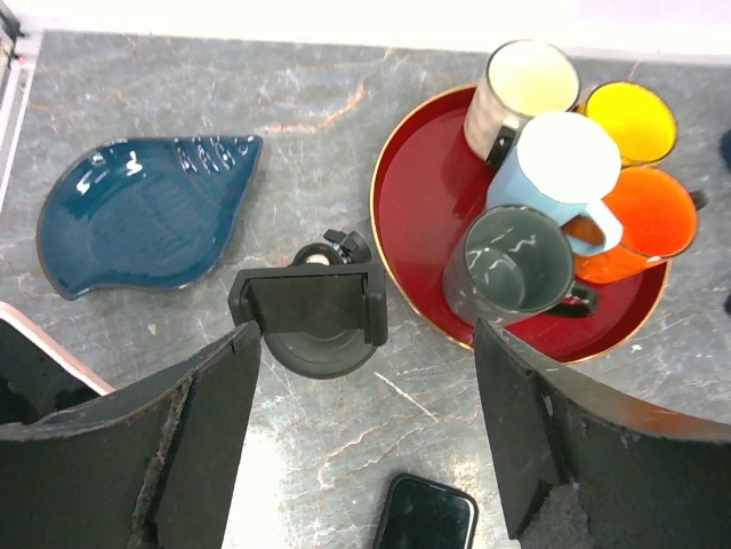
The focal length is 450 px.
Of the two upright gridlines in a rule-of-thirds overlay, which one, right or left, is more distant from the blue leaf dish seen at 141,214? -> right
Relative to the blue leaf dish seen at 141,214, is steering to the right a move away from or toward it? -> away from
